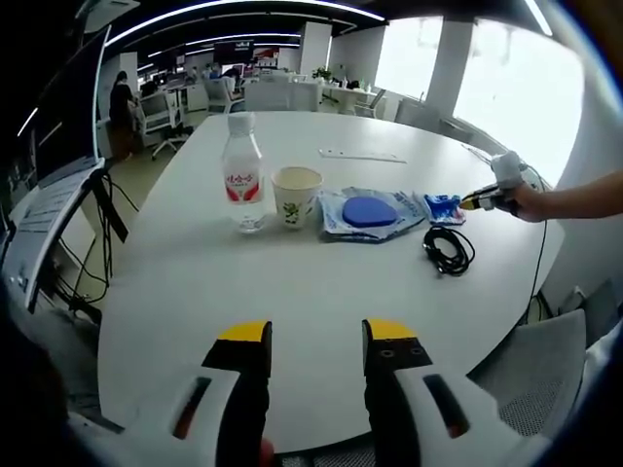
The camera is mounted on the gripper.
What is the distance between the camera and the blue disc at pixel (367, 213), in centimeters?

Around 35.8 cm

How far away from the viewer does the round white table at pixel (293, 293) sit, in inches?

Around 9.7 in

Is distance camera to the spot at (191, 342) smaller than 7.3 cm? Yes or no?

No

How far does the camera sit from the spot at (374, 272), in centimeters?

Around 28.3 cm

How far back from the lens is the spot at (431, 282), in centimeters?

Around 27.8 cm

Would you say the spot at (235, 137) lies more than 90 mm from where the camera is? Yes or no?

Yes

